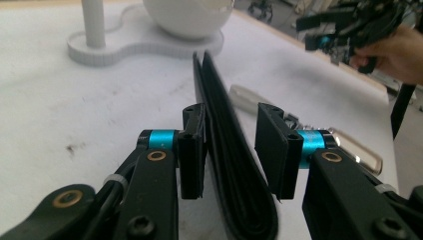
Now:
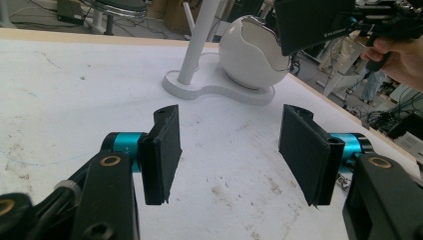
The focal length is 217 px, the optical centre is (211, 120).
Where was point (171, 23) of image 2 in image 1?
out of view
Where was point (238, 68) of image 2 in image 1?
[167, 16]
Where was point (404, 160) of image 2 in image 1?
[374, 92]
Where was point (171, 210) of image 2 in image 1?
hidden
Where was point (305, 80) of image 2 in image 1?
[277, 25]
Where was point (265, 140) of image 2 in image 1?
hidden
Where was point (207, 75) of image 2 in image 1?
[131, 32]
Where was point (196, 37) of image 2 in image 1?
out of view
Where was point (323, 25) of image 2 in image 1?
out of view
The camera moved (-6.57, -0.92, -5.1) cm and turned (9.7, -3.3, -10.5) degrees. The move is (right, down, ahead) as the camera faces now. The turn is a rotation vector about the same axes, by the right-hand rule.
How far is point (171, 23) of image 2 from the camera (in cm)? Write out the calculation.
In image 1: out of view, so can't triangulate
Depth ≈ 250.4 cm
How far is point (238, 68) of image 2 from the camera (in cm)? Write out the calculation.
In image 1: (167, 16)
Lens distortion: small
With the camera's turn undone = (167, 16) rotated by (-9.7, 3.3, 10.5) degrees = (197, 54)
Disparity in x = 197 - 238 = -41 px
Pixels from centre = 197 - 211 = -14 px
Depth = (focal length × move right - pixels from centre × move ahead) / disparity = (217 × (-6.57) - (-14) × (-5.1)) / (-41) = (-1425.69 - 71.4) / (-41) = -1497.09 / (-41) = 36.5 cm
